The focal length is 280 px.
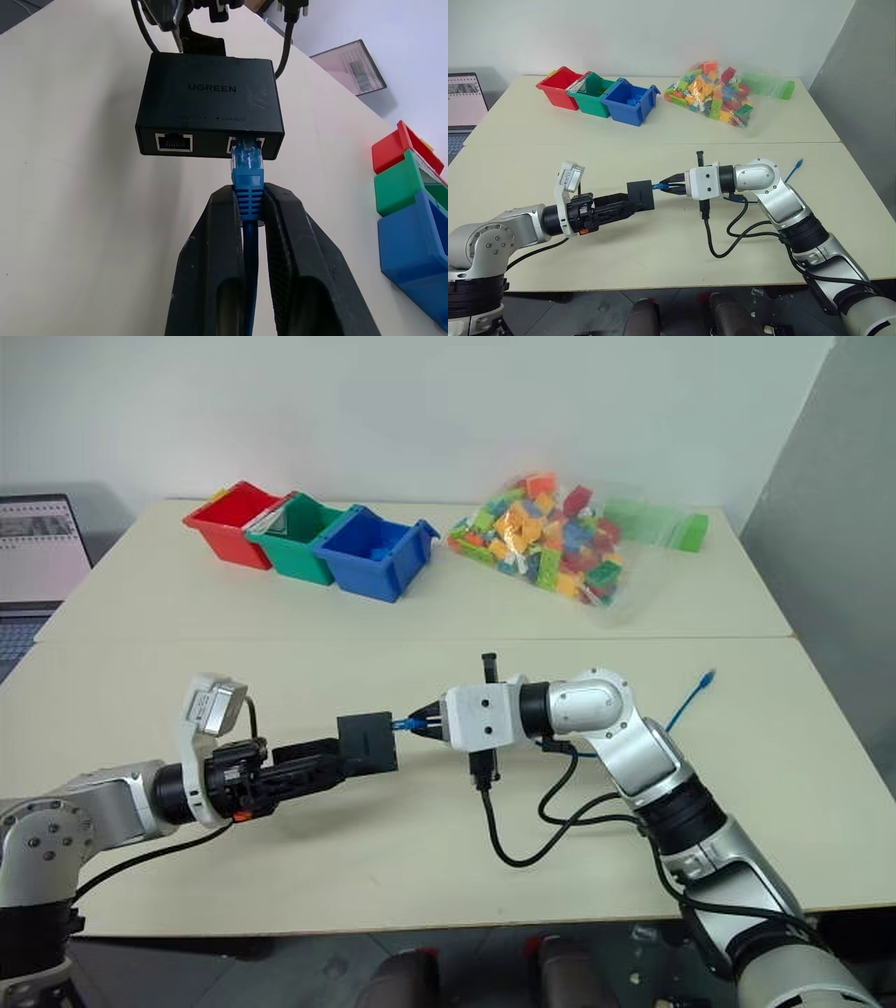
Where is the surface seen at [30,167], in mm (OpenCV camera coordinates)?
(-132, 0, 190)

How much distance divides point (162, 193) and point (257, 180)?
0.16m

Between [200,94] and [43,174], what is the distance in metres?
0.14

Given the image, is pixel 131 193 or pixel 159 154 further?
pixel 131 193

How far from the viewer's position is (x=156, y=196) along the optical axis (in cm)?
23.4

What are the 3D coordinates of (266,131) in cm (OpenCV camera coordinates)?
(2.0, -1.6, 12.3)

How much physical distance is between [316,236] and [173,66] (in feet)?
0.37

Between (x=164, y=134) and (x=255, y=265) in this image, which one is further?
(x=164, y=134)

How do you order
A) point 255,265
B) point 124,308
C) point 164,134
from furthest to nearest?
1. point 124,308
2. point 164,134
3. point 255,265

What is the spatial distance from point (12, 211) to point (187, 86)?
0.14 m

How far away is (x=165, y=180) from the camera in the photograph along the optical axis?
9.71 inches

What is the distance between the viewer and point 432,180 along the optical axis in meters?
0.50

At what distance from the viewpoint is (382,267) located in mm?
365

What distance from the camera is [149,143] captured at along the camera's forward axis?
4.95 inches

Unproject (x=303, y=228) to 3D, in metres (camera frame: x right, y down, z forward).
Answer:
(0.021, 0.015, 0.070)

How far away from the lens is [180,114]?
0.407 feet

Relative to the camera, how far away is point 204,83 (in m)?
0.14

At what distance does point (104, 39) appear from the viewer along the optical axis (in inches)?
11.78

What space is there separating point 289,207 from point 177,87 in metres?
0.09

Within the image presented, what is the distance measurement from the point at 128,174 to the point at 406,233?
36.4 centimetres

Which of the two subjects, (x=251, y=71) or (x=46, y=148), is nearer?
(x=251, y=71)

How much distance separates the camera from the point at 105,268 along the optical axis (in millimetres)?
186

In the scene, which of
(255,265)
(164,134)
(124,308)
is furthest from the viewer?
(124,308)
